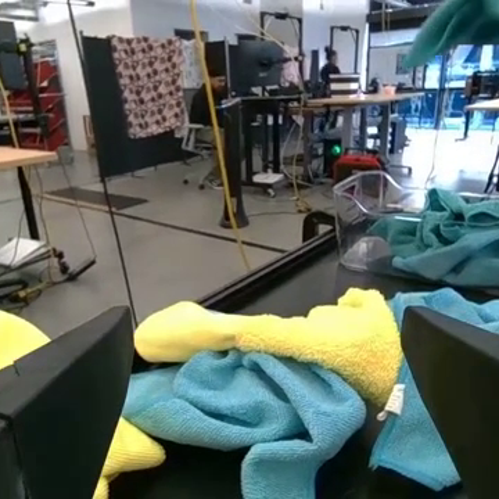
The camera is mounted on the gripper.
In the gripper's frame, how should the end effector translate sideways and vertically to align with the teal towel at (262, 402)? right: 12 mm, then down: 140 mm
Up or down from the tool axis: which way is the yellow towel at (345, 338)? down
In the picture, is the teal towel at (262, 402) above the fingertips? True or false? false
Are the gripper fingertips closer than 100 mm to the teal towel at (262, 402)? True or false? false
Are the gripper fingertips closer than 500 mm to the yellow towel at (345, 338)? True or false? true
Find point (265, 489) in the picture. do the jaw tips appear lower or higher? higher
